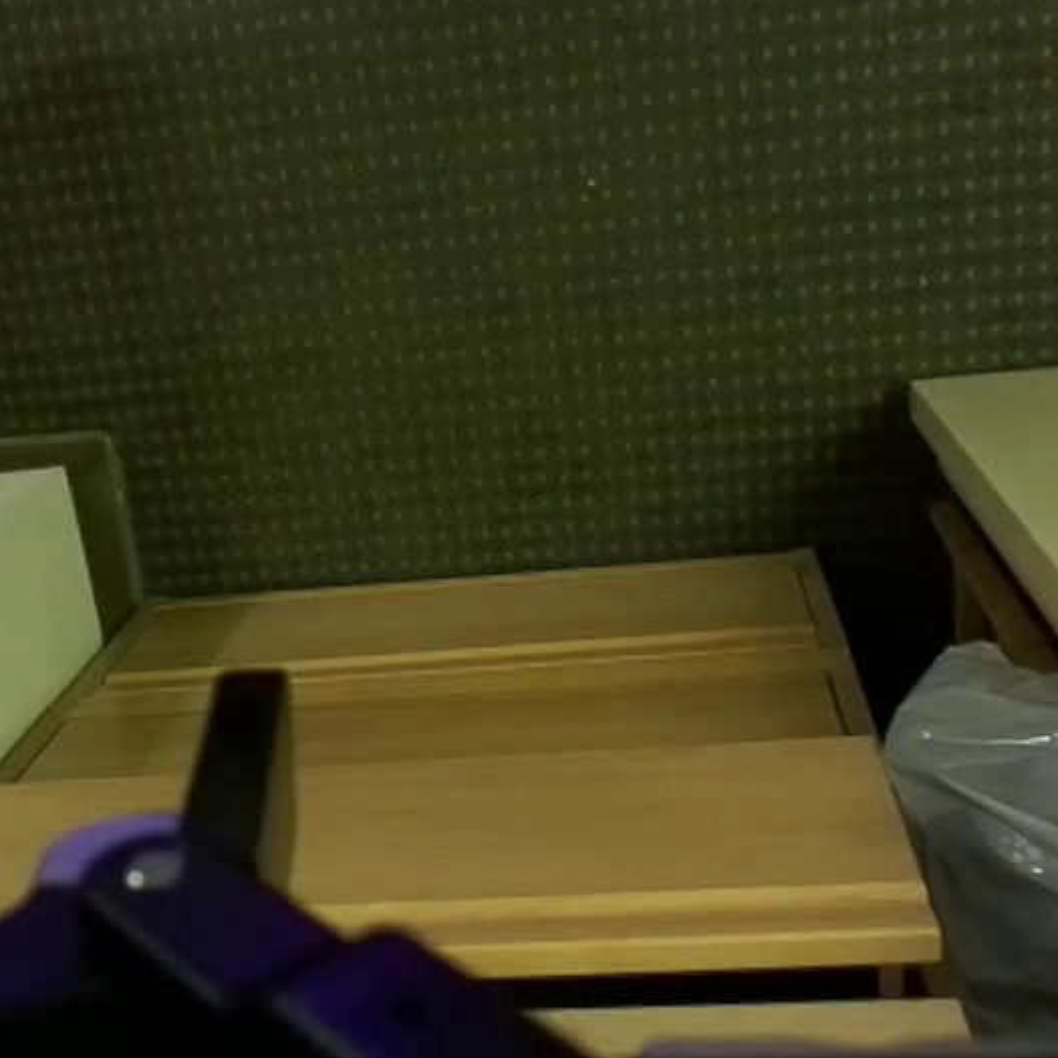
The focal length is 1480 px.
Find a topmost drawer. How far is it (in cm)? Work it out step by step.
Location: (726, 601)
Edge pixels: (137, 638), (807, 597)
Apparent size = sqrt((807 - 137)^2 + (638 - 597)^2) = 671 px
Physical size: about 60.2 cm
Distance from the camera = focal length * physical size / apparent size = 1480 * 60.2 / 671 = 132.8 cm
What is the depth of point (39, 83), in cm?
128.9
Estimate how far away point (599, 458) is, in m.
1.35
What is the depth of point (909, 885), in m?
0.70
